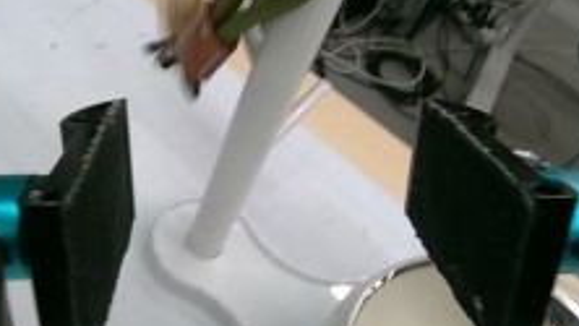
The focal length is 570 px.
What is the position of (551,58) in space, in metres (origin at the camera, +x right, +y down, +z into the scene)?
(0.889, -0.356, 2.054)

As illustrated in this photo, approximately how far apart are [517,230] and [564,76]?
2134 millimetres

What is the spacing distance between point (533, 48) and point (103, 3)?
1.929 m

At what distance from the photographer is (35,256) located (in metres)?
0.076

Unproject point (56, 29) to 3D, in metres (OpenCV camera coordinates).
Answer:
(-0.163, -0.093, 0.382)

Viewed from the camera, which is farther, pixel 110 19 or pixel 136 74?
pixel 110 19

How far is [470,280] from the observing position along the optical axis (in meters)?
0.098

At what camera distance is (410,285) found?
235mm

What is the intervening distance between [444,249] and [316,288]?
0.665 ft

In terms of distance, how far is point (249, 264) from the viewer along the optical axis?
0.299 m

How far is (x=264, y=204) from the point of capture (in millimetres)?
344

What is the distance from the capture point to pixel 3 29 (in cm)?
36.6

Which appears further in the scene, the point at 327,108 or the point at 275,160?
the point at 327,108

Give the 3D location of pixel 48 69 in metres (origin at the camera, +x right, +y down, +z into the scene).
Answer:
(-0.158, -0.061, 0.356)

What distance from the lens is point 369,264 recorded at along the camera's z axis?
34.0 centimetres

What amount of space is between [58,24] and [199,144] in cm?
13.9

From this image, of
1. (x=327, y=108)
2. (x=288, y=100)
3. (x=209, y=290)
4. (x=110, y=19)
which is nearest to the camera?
(x=288, y=100)

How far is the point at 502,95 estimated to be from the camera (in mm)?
1804

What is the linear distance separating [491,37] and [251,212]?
70.82 inches

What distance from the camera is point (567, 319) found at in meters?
0.221

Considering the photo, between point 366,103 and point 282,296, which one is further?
point 366,103

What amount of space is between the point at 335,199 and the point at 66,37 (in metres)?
0.214

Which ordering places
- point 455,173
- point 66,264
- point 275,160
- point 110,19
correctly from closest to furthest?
point 66,264
point 455,173
point 275,160
point 110,19
